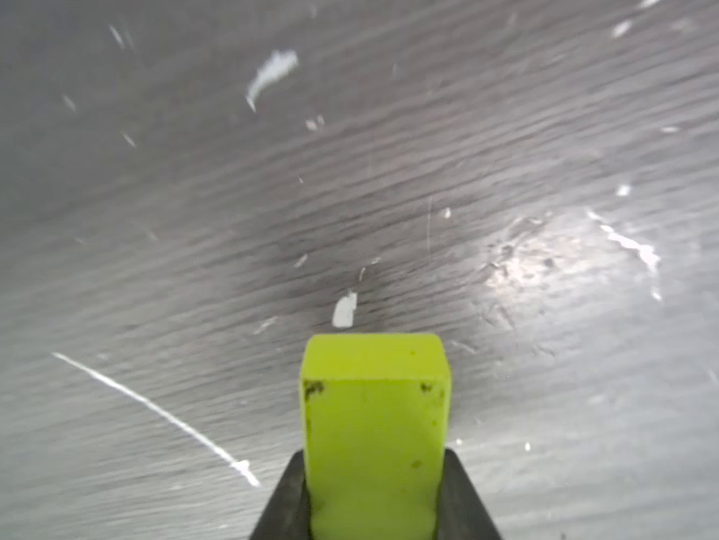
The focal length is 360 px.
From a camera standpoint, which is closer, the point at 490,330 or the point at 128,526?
the point at 490,330

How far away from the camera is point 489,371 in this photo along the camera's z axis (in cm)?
10.9

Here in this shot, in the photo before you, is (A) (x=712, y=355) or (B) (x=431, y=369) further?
(A) (x=712, y=355)

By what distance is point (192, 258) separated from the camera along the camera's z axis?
0.105 meters

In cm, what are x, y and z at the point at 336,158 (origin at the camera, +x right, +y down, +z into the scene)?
(-0.6, -2.7, 9.3)

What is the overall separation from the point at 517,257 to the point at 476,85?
0.042 metres

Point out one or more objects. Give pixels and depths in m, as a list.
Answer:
- lime green building block (374,401): 0.071 m

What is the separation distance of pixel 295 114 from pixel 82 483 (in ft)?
0.490

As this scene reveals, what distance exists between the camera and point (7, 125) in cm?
9.7

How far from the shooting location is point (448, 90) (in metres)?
0.086

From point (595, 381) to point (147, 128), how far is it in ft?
0.467

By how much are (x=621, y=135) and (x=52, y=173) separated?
0.148 m

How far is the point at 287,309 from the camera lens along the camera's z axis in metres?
0.107

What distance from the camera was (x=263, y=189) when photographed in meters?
0.097

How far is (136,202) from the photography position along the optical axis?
3.98 inches

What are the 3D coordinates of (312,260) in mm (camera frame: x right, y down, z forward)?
(-13, -3, 102)

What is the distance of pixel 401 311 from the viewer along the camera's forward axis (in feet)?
0.344

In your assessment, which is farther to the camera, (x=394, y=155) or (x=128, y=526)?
(x=128, y=526)
